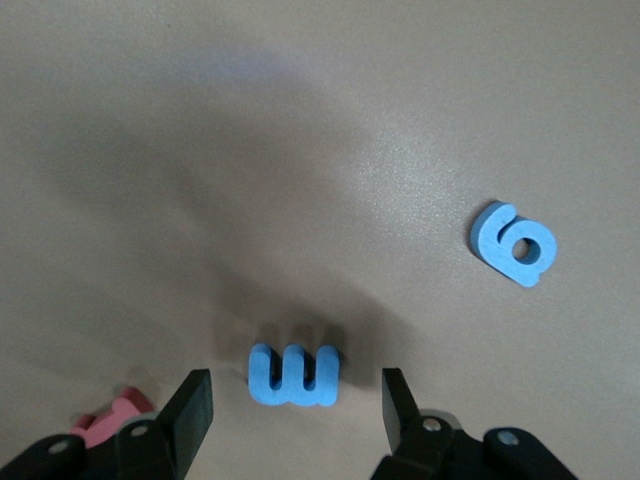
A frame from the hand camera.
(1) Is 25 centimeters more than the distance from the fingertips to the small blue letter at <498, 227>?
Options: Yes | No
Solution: Yes
